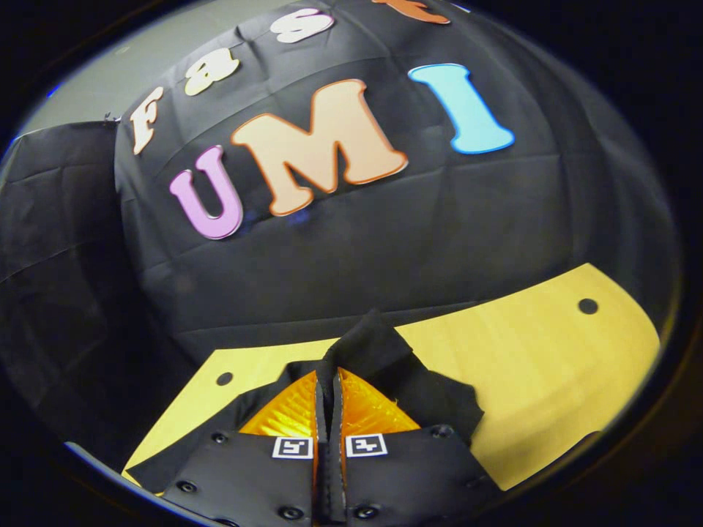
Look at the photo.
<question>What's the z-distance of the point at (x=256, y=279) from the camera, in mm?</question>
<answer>The point at (x=256, y=279) lies at roughly 673 mm from the camera.</answer>
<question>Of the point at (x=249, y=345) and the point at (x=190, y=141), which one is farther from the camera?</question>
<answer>Depth comparison of the point at (x=190, y=141) and the point at (x=249, y=345): the farther is the point at (x=249, y=345).</answer>
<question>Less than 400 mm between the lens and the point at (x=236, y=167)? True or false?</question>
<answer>false</answer>
